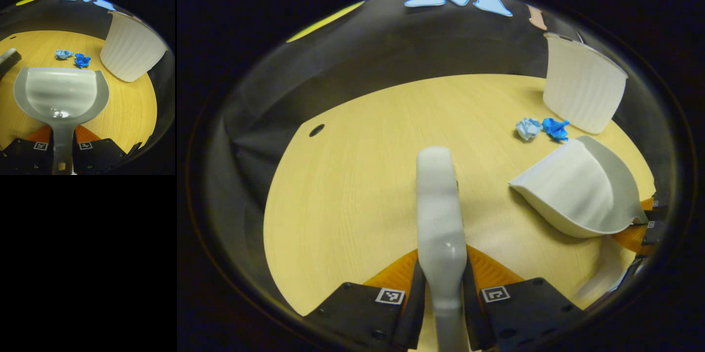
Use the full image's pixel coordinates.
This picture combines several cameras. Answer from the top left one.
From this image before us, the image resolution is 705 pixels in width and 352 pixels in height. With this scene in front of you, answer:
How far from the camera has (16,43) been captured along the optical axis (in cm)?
22.9

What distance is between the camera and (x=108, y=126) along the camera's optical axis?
17.9 cm

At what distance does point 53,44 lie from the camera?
0.281m

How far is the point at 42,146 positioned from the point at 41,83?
5.90 inches

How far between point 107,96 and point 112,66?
0.491ft

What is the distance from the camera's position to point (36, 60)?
0.208m

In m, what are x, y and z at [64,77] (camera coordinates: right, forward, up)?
(-0.054, 0.176, 0.027)

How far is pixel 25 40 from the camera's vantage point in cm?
25.4

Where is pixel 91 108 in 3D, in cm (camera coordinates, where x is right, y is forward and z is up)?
(1.1, 16.6, -5.1)

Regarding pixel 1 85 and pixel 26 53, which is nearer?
pixel 1 85

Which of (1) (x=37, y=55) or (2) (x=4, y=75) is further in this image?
(1) (x=37, y=55)

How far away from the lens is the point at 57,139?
0.083 meters

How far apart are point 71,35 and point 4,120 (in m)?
0.557

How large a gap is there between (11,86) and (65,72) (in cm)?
16.0

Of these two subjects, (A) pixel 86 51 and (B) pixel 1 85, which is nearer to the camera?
(B) pixel 1 85

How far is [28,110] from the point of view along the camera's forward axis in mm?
102

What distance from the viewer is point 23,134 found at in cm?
9.7
